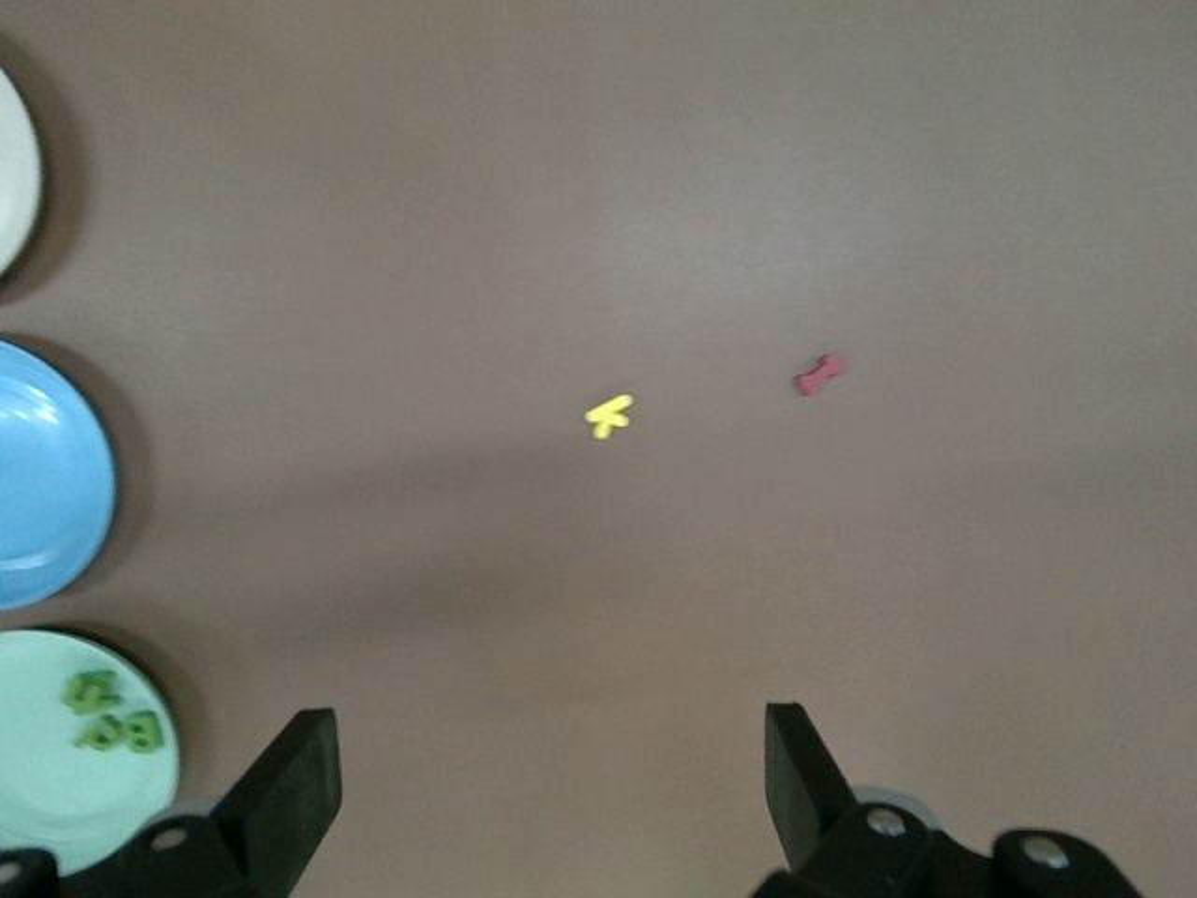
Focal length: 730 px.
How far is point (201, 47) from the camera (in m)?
0.486
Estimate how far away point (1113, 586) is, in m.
0.566
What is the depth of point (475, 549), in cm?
54.5
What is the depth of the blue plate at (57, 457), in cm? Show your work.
True size ≈ 15.5 cm
Edge pixels: (57, 375), (57, 592)
Apparent size = 592 - 375 = 217 px
Distance = focal length · true size / apparent size = 730 · 15.5 / 217 = 52.1 cm
